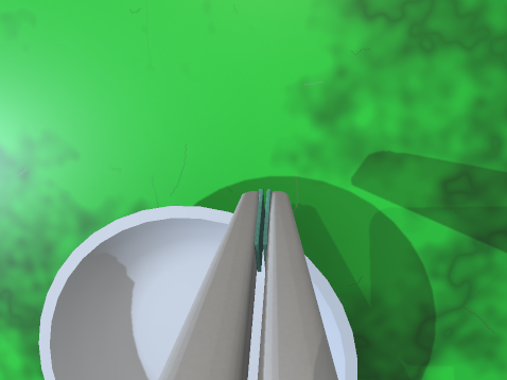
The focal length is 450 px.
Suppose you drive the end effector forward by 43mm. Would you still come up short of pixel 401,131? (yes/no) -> No.
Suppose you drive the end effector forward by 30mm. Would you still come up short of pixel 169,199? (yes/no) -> No.
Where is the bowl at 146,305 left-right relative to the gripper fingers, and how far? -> Left 3.6cm.
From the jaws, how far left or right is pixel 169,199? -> Left 2.9cm.
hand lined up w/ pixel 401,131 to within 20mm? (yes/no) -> No.
